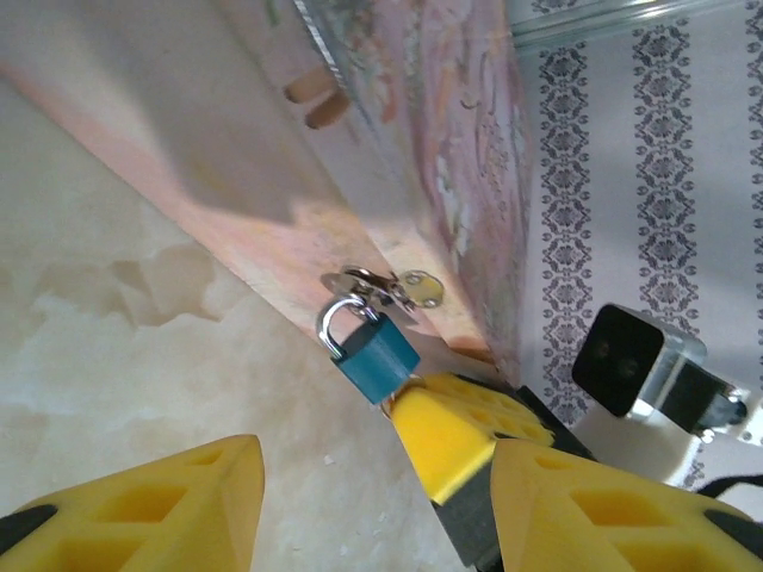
What does the padlock measure across, in cm? Answer: ~2.4cm.
